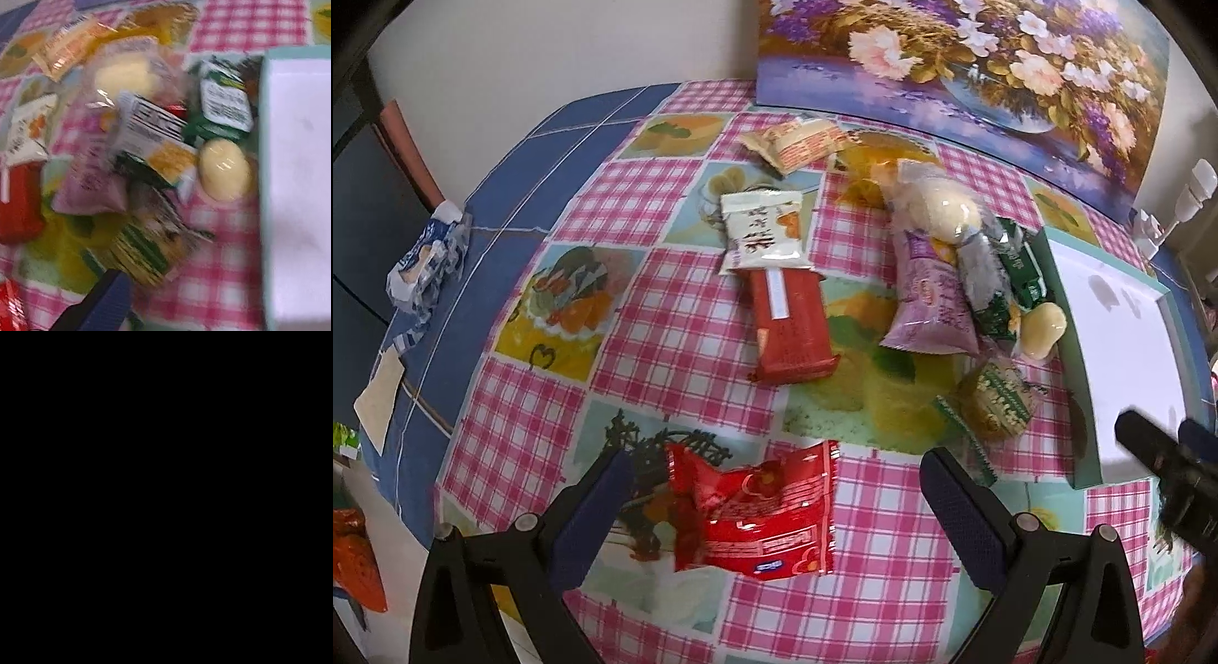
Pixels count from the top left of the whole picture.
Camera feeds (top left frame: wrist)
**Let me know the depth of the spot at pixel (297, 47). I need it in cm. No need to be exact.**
23cm

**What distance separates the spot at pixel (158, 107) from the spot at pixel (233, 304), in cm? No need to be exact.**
15cm

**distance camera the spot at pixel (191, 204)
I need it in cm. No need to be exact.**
22cm

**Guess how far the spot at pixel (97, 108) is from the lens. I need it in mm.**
251mm

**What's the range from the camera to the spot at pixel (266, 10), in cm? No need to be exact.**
32cm

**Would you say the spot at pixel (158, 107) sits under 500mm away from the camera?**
yes

